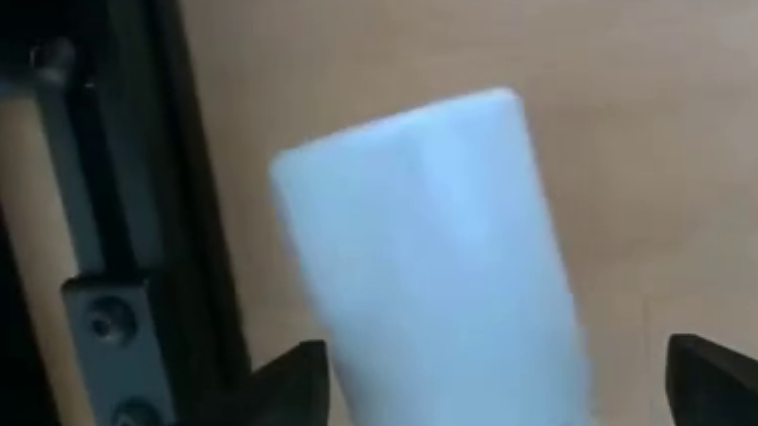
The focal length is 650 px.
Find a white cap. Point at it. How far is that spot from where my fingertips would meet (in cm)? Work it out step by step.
Where the fingertips would meet: pixel (494, 358), depth ≈ 11.0 cm
White cap: pixel (409, 193), depth ≈ 8.6 cm
Forward = object depth - fingertip depth = 8.6 - 11.0 = -2.4 cm
Right of the fingertips ≈ -1.3 cm
Down from the fingertips ≈ -2.6 cm
Distance = sqrt(forward^2 + right^2 + down^2) = sqrt((-2.4)^2 + (-1.3)^2 + (-2.6)^2) = 3.8 cm
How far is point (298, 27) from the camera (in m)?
0.119
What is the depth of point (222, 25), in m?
0.122
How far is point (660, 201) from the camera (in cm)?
11.4
